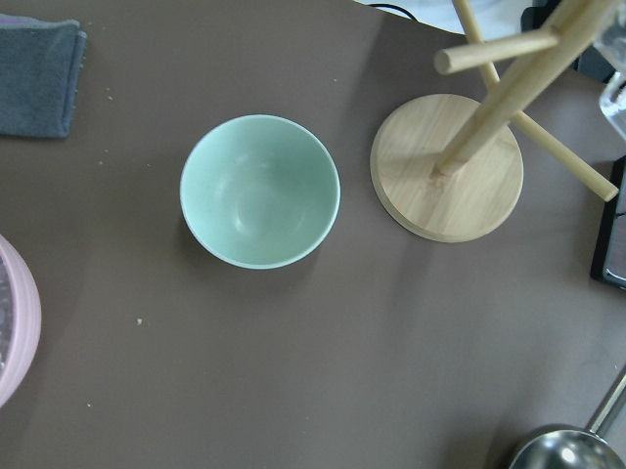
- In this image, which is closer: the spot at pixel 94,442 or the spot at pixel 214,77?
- the spot at pixel 94,442
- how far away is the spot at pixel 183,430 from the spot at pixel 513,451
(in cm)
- 29.0 cm
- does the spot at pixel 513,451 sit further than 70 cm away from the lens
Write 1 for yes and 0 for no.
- 0
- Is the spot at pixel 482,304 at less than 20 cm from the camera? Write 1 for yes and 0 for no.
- 0
